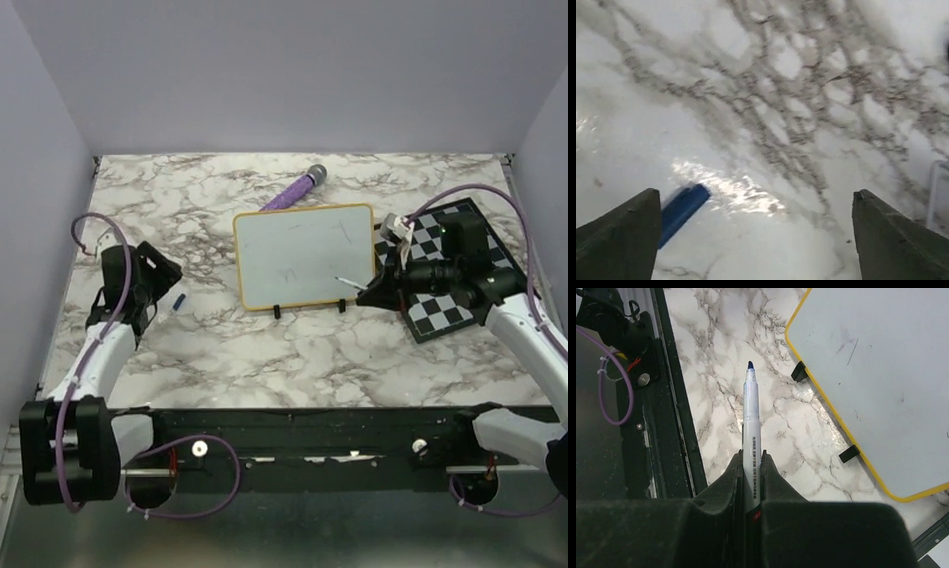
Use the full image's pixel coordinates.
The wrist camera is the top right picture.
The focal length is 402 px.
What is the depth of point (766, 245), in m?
0.26
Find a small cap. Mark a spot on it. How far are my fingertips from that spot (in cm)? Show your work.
Where the fingertips would meet: at (757, 198), depth ≈ 14.9 cm
Small cap: at (682, 208), depth ≈ 22.4 cm
Ahead = object depth - fingertip depth = 22.4 - 14.9 = 7.5 cm
Right of the fingertips ≈ -4.5 cm
Down from the fingertips ≈ 1.5 cm
Straight-line distance = √(ahead² + right² + down²) = √(7.5² + (-4.5)² + 1.5²) = 8.9 cm
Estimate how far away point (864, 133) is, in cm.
30.7
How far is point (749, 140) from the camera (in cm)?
25.5
